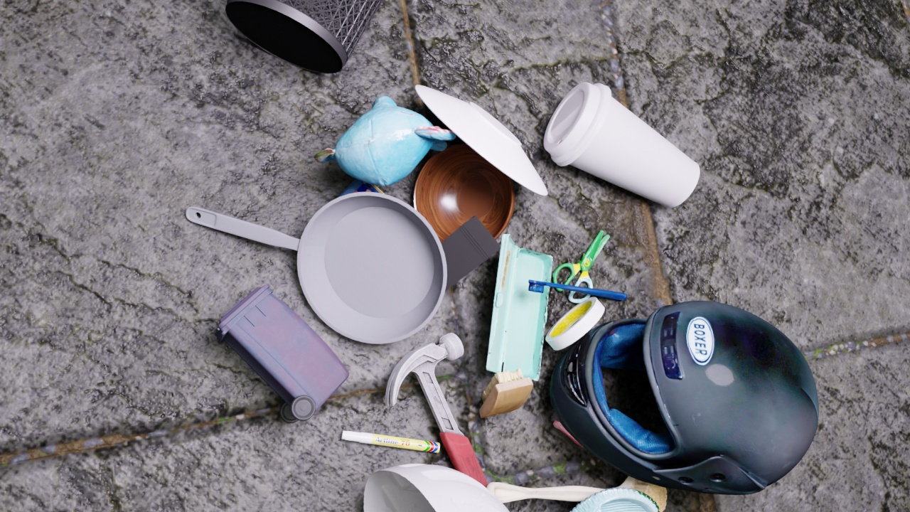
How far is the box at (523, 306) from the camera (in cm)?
91.5
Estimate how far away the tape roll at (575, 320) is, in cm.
92.6
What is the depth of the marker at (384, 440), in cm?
87.3
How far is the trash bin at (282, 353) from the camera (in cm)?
81.9
